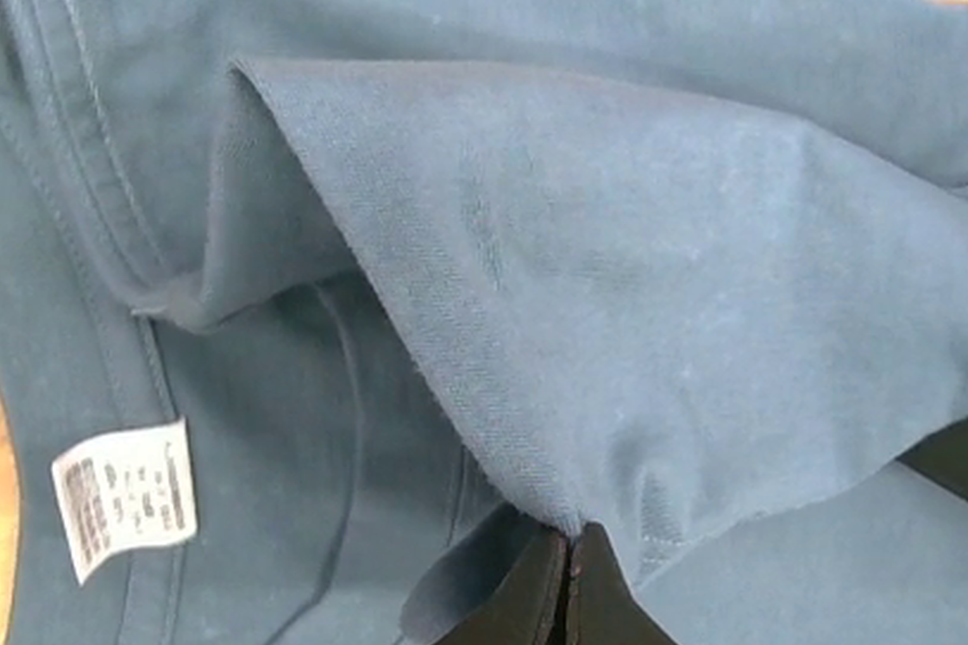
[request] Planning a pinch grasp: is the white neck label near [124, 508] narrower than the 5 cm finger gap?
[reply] yes
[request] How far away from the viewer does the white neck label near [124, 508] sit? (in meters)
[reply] It's about 0.195 m away.
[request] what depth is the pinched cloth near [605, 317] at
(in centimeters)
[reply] Depth: 18.8 cm.
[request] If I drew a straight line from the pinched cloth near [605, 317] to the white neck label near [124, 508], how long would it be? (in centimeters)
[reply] Close to 10.9 cm.
